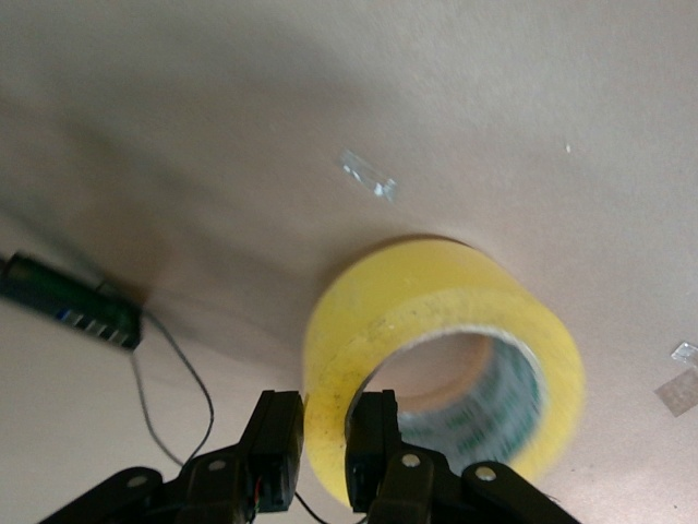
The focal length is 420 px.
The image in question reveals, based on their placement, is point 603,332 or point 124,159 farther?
point 603,332

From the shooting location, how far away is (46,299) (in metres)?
0.186

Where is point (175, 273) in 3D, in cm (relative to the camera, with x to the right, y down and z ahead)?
(-8.3, 0.3, 19.7)

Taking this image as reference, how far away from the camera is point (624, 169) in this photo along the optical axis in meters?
0.186

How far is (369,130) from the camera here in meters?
0.174

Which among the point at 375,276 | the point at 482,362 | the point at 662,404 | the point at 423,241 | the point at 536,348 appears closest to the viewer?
the point at 536,348

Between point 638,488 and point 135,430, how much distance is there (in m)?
0.323

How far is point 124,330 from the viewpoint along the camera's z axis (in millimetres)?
201

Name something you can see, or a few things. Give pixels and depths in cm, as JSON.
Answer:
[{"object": "tape", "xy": [436, 317], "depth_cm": 13.7}]

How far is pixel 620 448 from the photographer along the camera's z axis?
0.264 metres

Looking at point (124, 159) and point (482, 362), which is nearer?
point (124, 159)

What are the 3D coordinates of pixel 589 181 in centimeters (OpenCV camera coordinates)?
(10.6, -3.8, 18.7)

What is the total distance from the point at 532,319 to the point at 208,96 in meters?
0.147

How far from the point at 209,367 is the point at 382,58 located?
0.169m

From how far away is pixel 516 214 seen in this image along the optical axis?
19.3cm

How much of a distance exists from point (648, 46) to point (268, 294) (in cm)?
19.0

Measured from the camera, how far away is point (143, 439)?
0.790 feet

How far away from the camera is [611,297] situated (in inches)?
8.45
